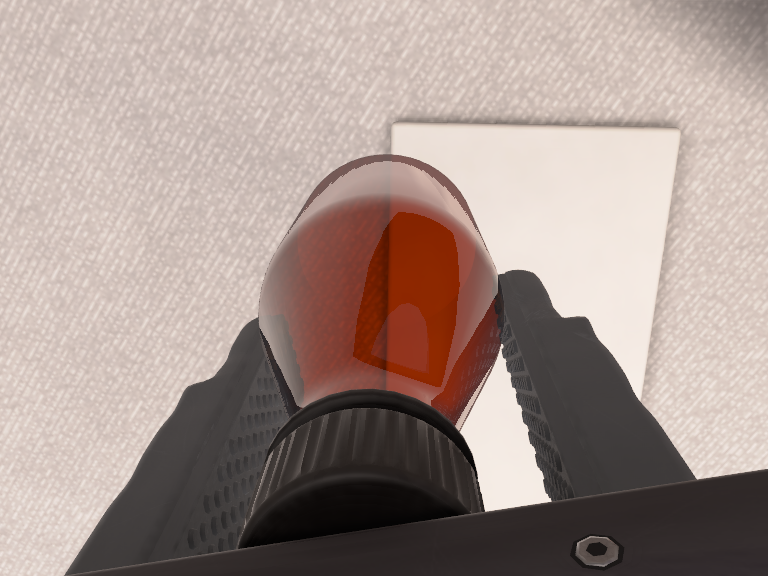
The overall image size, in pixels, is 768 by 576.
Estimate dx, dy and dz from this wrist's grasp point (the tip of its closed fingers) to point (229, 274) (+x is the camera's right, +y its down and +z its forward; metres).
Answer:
(-0.073, -0.019, 0.133)

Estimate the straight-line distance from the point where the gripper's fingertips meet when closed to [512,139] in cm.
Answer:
13.8

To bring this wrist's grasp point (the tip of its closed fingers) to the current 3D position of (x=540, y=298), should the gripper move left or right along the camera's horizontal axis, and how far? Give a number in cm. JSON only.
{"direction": "right", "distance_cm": 3.2}

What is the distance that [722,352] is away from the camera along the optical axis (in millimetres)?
324

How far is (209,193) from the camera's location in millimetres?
307

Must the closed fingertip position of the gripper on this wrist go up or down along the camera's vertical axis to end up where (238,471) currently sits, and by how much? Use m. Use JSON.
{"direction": "down", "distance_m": 0.021}

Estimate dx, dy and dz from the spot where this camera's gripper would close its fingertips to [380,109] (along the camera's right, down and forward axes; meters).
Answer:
(-0.004, -0.087, 0.108)

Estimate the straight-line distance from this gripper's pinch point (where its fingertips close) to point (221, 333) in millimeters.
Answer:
164

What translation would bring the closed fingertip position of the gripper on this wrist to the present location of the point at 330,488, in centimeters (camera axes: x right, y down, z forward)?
(-0.9, 0.9, -10.9)

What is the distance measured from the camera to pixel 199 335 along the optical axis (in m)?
0.329

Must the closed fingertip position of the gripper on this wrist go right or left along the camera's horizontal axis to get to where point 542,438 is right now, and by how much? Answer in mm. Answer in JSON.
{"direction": "right", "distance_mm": 25}

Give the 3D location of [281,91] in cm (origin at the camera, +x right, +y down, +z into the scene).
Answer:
(-4.3, -8.2, 29.2)

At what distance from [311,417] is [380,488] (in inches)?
0.78

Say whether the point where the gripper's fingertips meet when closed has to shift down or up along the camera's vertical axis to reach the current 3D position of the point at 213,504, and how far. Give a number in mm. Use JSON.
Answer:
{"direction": "down", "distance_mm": 22}

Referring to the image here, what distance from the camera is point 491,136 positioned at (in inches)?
11.44

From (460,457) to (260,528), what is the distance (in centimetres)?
2.6

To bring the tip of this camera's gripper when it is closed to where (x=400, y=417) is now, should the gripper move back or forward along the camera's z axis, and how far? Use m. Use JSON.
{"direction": "back", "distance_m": 0.099}

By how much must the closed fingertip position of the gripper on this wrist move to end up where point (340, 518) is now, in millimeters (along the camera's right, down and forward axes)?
(-8, 13, -108)

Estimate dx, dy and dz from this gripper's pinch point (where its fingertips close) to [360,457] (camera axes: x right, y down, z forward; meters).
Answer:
(-0.006, 0.006, -0.108)
